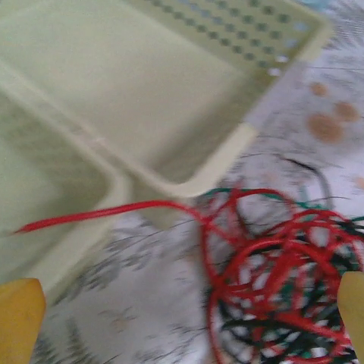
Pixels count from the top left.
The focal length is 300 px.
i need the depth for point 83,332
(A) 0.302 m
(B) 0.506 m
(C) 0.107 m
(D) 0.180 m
D
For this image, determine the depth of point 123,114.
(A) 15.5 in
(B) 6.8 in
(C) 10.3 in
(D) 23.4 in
C
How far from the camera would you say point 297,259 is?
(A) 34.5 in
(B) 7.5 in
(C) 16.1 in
B
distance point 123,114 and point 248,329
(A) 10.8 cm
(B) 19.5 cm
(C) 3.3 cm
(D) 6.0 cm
B
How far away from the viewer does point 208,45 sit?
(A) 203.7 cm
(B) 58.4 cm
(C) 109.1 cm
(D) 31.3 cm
D
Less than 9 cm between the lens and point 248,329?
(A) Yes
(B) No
B
